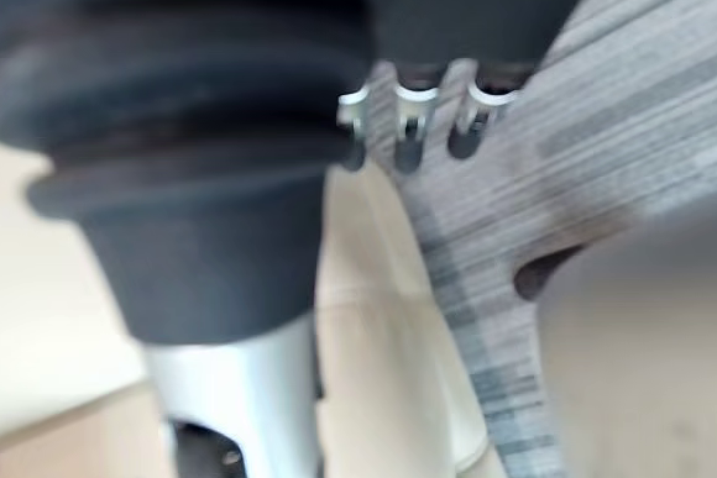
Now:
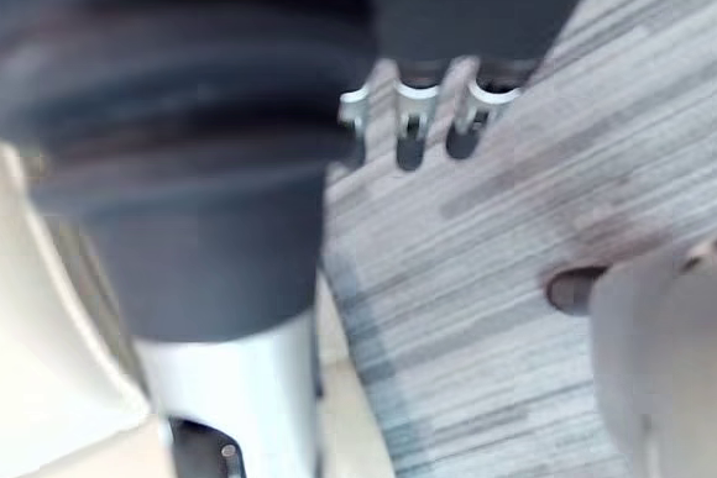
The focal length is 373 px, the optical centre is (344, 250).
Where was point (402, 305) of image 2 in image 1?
[485, 250]
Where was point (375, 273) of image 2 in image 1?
[455, 217]
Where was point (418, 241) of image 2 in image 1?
[506, 182]
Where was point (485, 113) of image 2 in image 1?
on the gripper
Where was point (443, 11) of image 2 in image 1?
on the gripper
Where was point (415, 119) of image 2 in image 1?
on the gripper
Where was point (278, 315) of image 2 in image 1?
on the gripper
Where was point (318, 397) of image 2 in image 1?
on the gripper
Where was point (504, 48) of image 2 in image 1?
on the gripper
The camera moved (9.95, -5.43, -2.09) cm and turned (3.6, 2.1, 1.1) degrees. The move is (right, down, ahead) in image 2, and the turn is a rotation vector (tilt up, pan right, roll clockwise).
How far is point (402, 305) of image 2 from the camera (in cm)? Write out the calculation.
Same point in image 1: (485, 250)
Lens distortion: small
Without the rotation = (485, 250) rotated by (-3.6, -2.1, -1.1) degrees = (470, 271)
Parallax in x = 470 − 402 = 68 px
Pixels from centre = 470 − 344 = 126 px
Depth = (focal length × move right − pixels from centre × move ahead) / parallax = (373 × 9.95 − 126 × (-2.09)) / 68 = (3711.35 − (-263.34)) / 68 = 3974.69 / 68 = 58.5 cm
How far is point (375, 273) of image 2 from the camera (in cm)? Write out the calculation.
Same point in image 1: (455, 217)
Lens distortion: small
Without the rotation = (455, 217) rotated by (-3.6, -2.1, -1.1) degrees = (439, 239)
Parallax in x = 439 − 375 = 64 px
Pixels from centre = 439 − 344 = 95 px
Depth = (focal length × move right − pixels from centre × move ahead) / parallax = (373 × 9.95 − 95 × (-2.09)) / 64 = (3711.35 − (-198.55)) / 64 = 3909.9 / 64 = 61.1 cm
